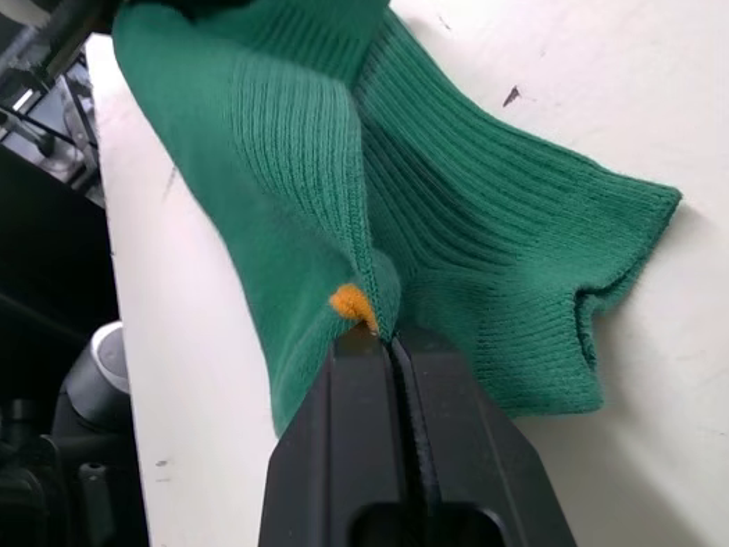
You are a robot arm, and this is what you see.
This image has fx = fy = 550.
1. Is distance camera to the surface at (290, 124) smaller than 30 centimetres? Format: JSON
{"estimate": true}
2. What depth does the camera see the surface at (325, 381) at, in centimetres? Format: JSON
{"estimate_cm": 7.0}
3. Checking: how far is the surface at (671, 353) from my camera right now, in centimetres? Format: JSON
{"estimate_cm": 10.9}
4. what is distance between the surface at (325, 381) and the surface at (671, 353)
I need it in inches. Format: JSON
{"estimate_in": 3.0}
